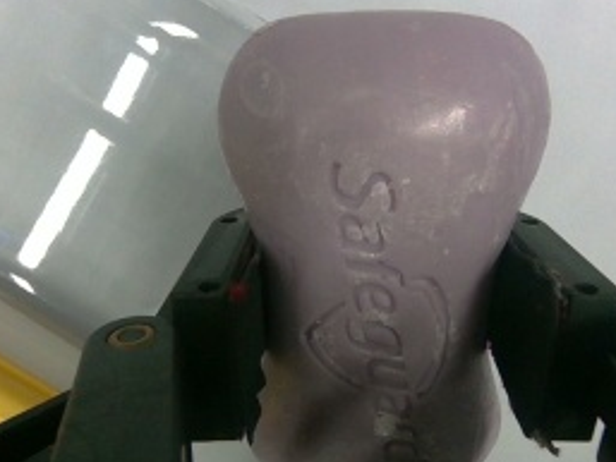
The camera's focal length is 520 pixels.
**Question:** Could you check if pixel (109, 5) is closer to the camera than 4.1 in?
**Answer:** nope

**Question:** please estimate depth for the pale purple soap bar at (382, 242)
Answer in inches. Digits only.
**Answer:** 2.9

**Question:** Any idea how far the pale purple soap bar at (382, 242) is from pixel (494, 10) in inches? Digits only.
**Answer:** 3.7

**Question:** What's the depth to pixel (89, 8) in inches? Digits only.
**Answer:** 5.5

